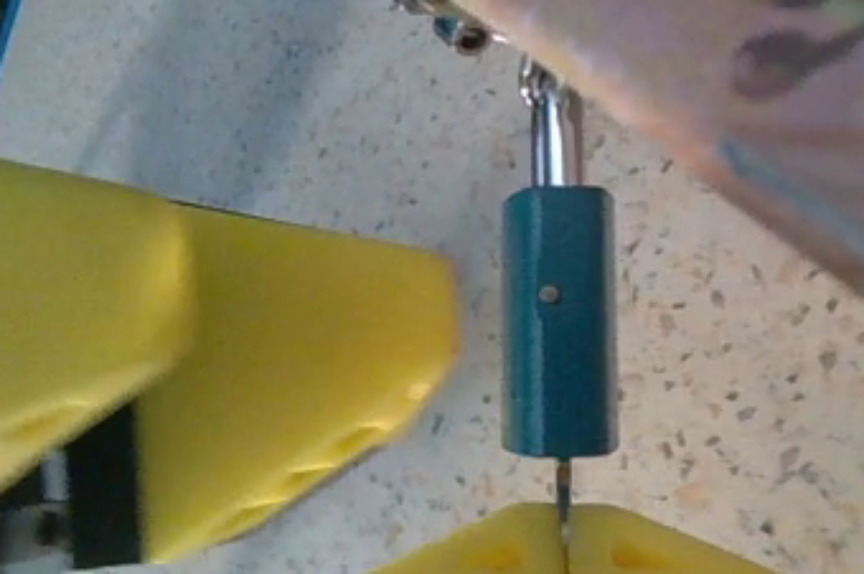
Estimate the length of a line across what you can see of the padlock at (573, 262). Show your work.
Physical span ≈ 1.0 cm
Edges: (504, 262), (616, 262)
Span in pixels = 616 - 504 = 112 px
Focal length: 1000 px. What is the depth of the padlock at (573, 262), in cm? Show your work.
Depth = focal length × physical span / span in pixels = 1000 × 1.0 / 112 = 8.9 cm
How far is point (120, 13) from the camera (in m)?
0.394
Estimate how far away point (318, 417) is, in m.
0.140
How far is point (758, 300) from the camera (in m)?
0.141
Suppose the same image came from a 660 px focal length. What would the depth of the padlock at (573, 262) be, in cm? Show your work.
Depth = focal length × physical span / span in pixels = 660 × 1.0 / 112 = 5.9 cm
